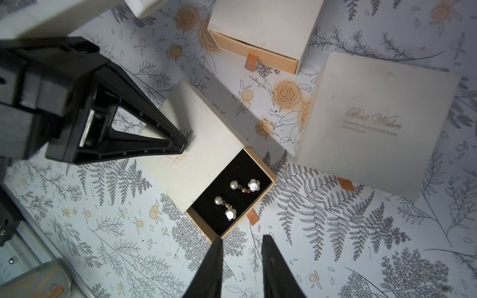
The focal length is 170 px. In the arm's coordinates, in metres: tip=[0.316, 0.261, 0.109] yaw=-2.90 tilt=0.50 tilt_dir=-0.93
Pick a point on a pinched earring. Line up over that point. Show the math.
Pinched earring: at (231, 213)
Spot straight below the gripper: (256, 204)
Offset right in the picture ≈ -0.026 m
Offset up in the picture ≈ -0.010 m
Picture right, in the arm's axes = (cos(yaw), sin(yaw)) = (cos(-2.90), sin(-2.90)) = (-0.971, -0.239)
Picture up, in the arm's axes = (-sin(yaw), cos(yaw)) = (0.239, -0.971)
Move = offset right × picture right + offset up × picture up = -0.026 × (-0.971, -0.239) + (-0.010) × (0.239, -0.971) = (0.023, 0.016) m
Goal = tip + move = (0.316, 0.261) + (0.023, 0.016) = (0.339, 0.277) m
Length of the move = √(0.023² + 0.016²) = 0.028 m
Lined up to begin with (within 0.02 m)? 0.028 ≥ 0.02, so no
